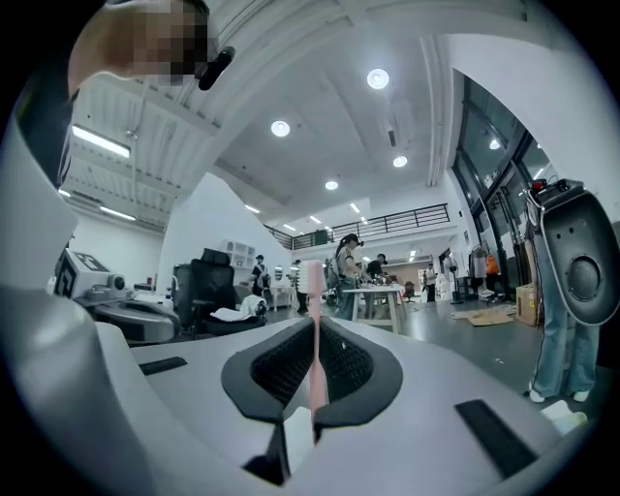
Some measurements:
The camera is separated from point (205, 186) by 2.8 m.
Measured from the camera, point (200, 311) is 0.9 m away.
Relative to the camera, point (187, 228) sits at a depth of 2.3 m.
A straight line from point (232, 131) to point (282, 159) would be 4.5 m long.
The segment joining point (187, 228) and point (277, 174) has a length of 4.7 m.
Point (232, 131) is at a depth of 1.2 m.
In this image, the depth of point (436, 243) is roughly 4.8 m.
